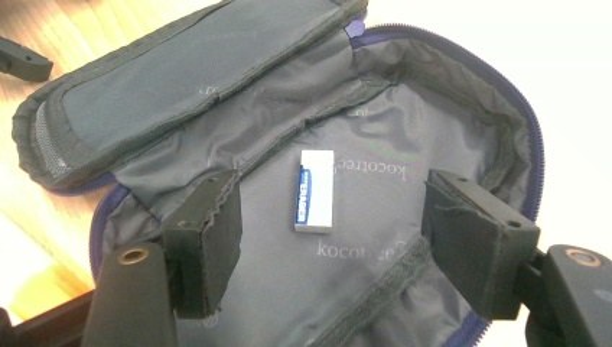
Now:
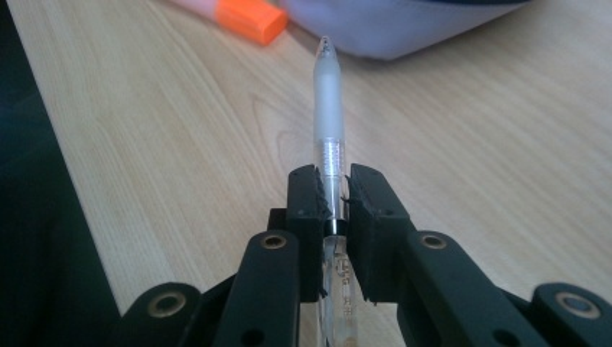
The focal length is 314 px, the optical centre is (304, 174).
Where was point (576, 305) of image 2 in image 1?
on the gripper
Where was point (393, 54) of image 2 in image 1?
out of view
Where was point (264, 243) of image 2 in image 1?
on the gripper
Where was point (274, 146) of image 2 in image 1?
out of view
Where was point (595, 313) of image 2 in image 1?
on the gripper
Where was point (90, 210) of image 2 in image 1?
out of view
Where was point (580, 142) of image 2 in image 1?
out of view
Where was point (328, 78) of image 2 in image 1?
out of view
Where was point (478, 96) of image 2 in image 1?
out of view
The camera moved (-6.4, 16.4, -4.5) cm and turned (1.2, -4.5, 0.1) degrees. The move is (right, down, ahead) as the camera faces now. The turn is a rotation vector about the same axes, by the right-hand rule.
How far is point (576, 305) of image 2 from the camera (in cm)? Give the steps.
Same point in image 1: it moves with the camera, so can't triangulate
Depth by eye ≈ 5.5 cm
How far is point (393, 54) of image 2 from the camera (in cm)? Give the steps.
Same point in image 1: out of view, so can't triangulate
Depth by eye ≈ 16.3 cm
